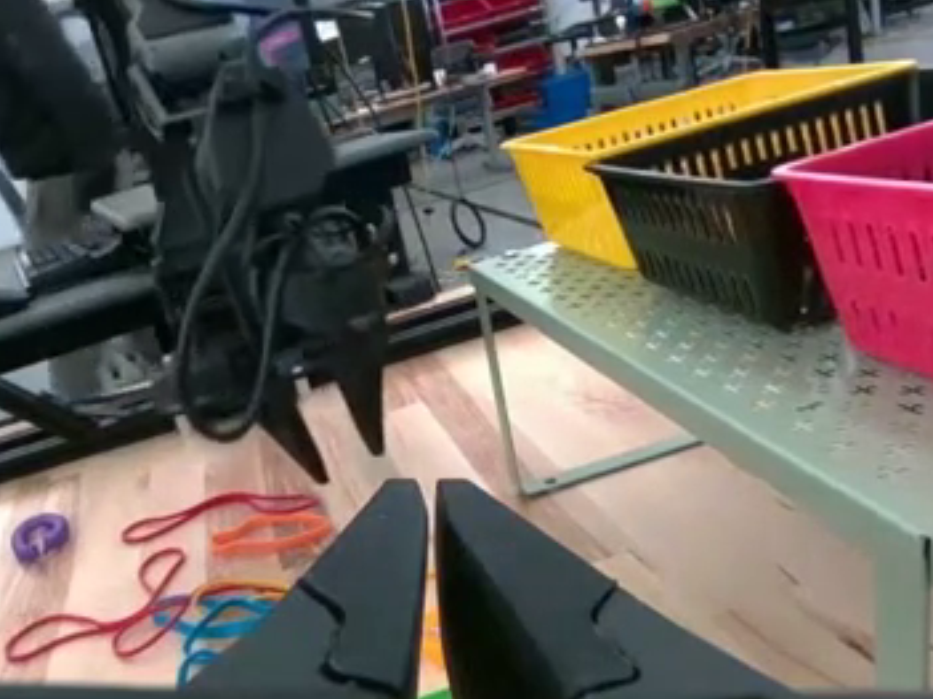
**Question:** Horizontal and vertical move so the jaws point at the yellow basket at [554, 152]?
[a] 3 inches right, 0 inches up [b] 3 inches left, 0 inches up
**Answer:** [a]

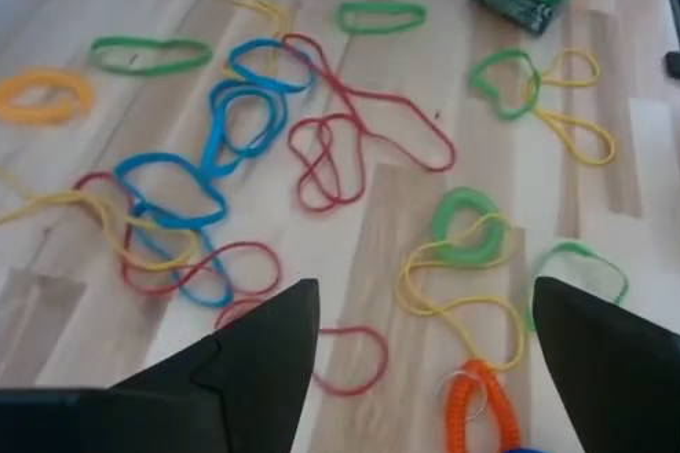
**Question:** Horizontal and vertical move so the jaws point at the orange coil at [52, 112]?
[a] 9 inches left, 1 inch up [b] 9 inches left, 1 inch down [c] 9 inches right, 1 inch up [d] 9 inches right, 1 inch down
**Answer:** [a]

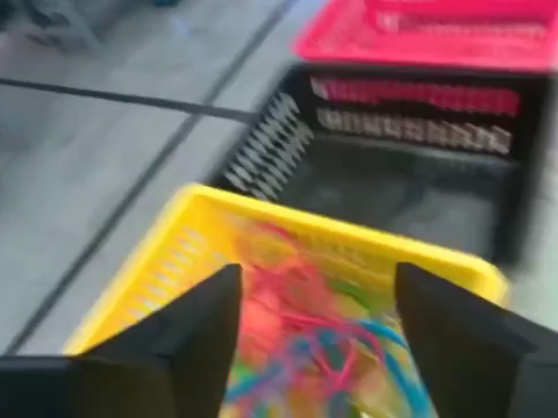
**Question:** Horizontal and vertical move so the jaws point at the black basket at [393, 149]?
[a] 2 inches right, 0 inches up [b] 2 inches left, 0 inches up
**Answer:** [a]

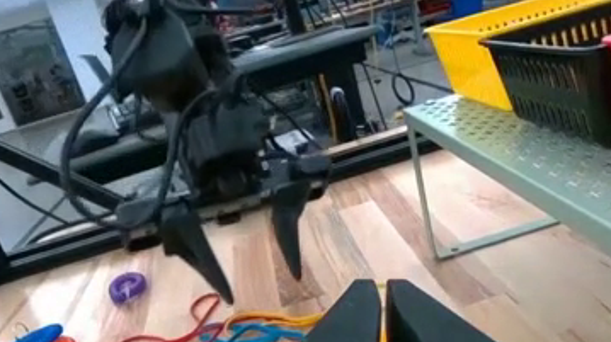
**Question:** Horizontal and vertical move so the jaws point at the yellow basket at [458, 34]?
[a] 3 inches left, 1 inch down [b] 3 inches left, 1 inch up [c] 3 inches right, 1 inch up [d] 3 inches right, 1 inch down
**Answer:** [c]

